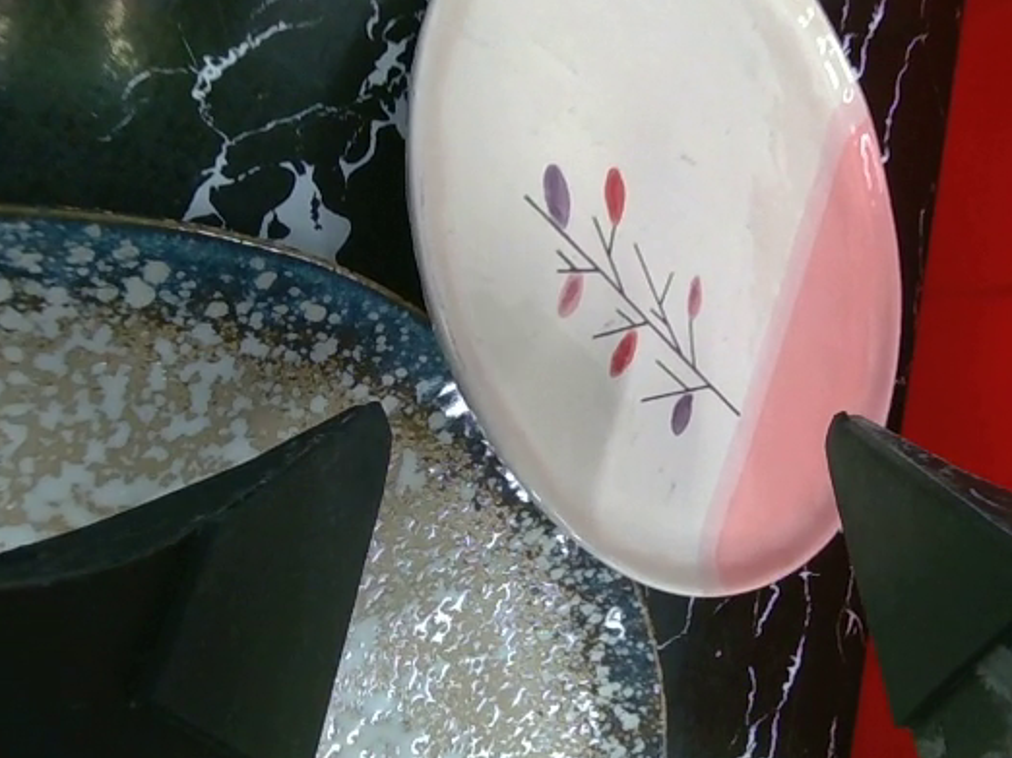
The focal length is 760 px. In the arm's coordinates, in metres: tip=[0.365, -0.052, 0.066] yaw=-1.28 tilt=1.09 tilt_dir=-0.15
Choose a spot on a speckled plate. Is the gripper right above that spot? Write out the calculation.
Speckled plate: at (167, 349)
Where the gripper would land: (537, 423)
Gap right in the picture ~ -0.071 m
Gap up in the picture ~ 0.015 m
Picture right, in the arm's axes = (cos(yaw), sin(yaw)) = (cos(-1.28), sin(-1.28)) = (0.287, -0.958)
Picture up, in the arm's axes = (-sin(yaw), cos(yaw)) = (0.958, 0.287)
Move = gap right * picture right + gap up * picture up = -0.071 * (0.287, -0.958) + 0.015 * (0.958, 0.287) = (-0.006, 0.072) m
New position = tip + move = (0.365, -0.052) + (-0.006, 0.072) = (0.359, 0.020) m
Length of the move = sqrt((-0.006)**2 + 0.072**2) = 0.072 m
Lined up (within 0.02 m)? 0.072 >= 0.02, so no
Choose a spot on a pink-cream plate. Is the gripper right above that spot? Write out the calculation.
Pink-cream plate: at (660, 252)
Where the gripper would land: (537, 423)
Gap right in the picture ~ 0.044 m
Gap up in the picture ~ 0.044 m
Picture right, in the arm's axes = (cos(yaw), sin(yaw)) = (cos(-1.28), sin(-1.28)) = (0.287, -0.958)
Picture up, in the arm's axes = (-sin(yaw), cos(yaw)) = (0.958, 0.287)
Move = gap right * picture right + gap up * picture up = 0.044 * (0.287, -0.958) + 0.044 * (0.958, 0.287) = (0.055, -0.030) m
New position = tip + move = (0.365, -0.052) + (0.055, -0.030) = (0.420, -0.082) m
Length of the move = sqrt(0.055**2 + (-0.030)**2) = 0.063 m
Lined up (within 0.02 m)? 0.063 >= 0.02, so no
